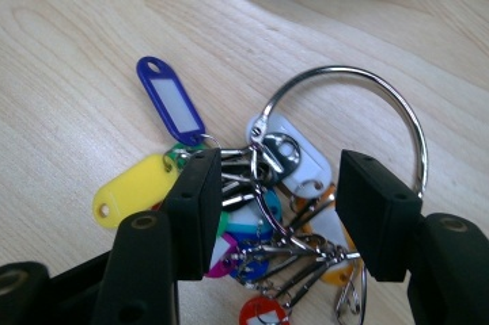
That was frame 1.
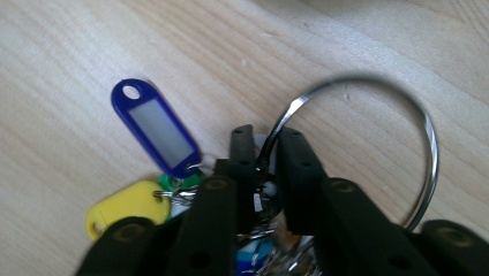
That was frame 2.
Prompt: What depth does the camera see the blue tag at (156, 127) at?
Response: roughly 4 in

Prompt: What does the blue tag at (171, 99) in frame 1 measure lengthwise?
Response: roughly 2 in

